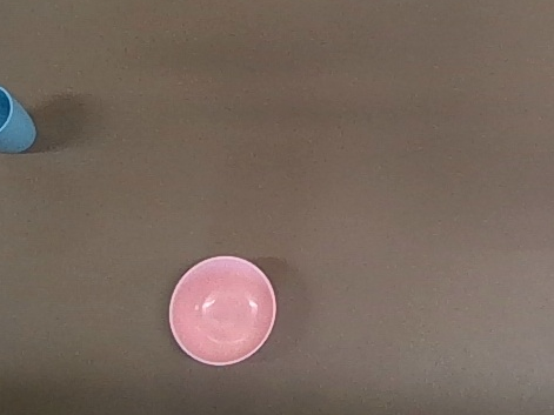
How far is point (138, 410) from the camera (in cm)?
97.8
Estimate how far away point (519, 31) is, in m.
1.151
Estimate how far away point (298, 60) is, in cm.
113.7
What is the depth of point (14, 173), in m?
1.084
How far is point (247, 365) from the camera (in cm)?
99.2
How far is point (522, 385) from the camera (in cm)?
99.4
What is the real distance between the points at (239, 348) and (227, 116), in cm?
32.6
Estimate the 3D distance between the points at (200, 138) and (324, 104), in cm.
18.4
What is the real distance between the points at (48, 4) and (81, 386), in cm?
56.1
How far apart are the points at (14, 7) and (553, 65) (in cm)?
81.6
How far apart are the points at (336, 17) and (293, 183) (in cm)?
26.6
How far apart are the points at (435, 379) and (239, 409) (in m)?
0.256
